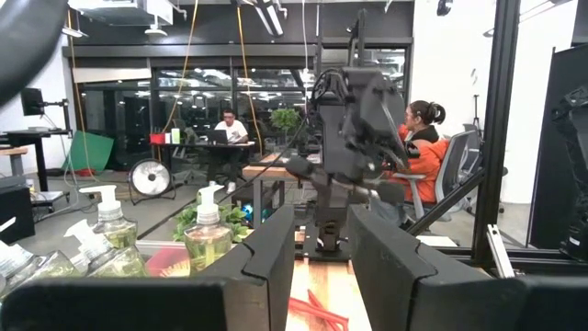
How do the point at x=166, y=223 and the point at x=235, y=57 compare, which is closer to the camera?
the point at x=166, y=223
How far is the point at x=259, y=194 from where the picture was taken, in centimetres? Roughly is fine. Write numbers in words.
two hundred thirty-six centimetres
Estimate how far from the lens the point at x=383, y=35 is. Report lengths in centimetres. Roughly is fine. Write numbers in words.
four hundred forty-three centimetres
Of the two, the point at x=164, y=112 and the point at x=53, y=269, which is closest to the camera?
the point at x=53, y=269
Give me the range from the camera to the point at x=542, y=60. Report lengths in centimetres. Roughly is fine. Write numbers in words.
three hundred thirty-six centimetres
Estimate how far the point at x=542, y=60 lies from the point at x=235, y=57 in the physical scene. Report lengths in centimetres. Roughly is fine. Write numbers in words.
four hundred one centimetres
